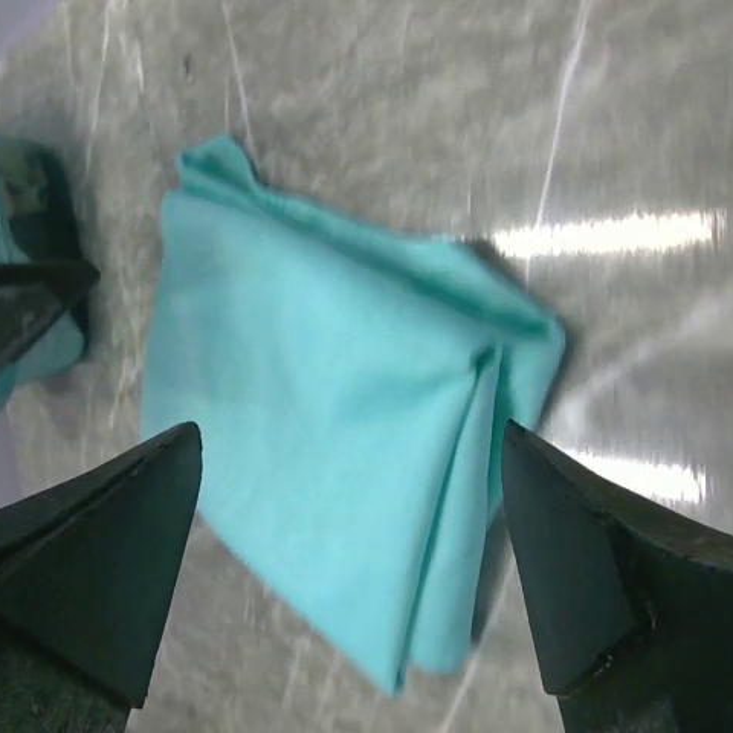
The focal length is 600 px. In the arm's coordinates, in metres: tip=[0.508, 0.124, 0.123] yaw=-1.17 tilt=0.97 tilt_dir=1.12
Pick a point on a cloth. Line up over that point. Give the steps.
Cloth: pixel (351, 362)
Going straight down, the gripper lands at: (542, 374)
Gap right in the picture ≈ -0.073 m
Gap up in the picture ≈ -0.004 m
Picture right, in the arm's axes = (cos(yaw), sin(yaw)) = (cos(-1.17), sin(-1.17)) = (0.390, -0.921)
Picture up, in the arm's axes = (-sin(yaw), cos(yaw)) = (0.921, 0.390)
Move = gap right × picture right + gap up × picture up = -0.073 × (0.390, -0.921) + (-0.004) × (0.921, 0.390) = (-0.032, 0.066) m
Target = tip + move = (0.508, 0.124) + (-0.032, 0.066) = (0.476, 0.190) m
Length of the move = √((-0.032)² + 0.066²) = 0.073 m
Already lined up (within 0.02 m)? 0.073 ≥ 0.02, so no
